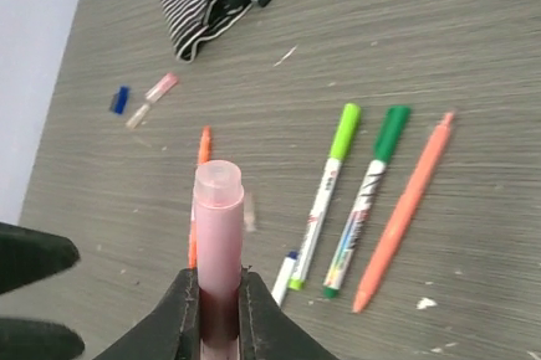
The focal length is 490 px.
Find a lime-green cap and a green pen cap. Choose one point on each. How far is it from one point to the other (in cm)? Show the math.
Lime-green cap: pixel (351, 114), depth ≈ 35.2 cm
Green pen cap: pixel (398, 114), depth ≈ 33.0 cm
Gap in the image plane ≈ 2.7 cm
Depth gap = 35.2 - 33.0 = 2.2 cm
Distance = √(gap in the image plane² + depth gap²) = √(2.7² + 2.2²) = 3.5 cm
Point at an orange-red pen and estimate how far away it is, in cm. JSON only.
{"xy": [204, 149], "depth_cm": 45.8}
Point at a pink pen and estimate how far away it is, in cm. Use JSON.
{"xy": [219, 193], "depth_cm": 10.6}
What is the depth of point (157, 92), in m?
0.529
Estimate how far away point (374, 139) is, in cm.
34.9
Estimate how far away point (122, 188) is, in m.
0.544
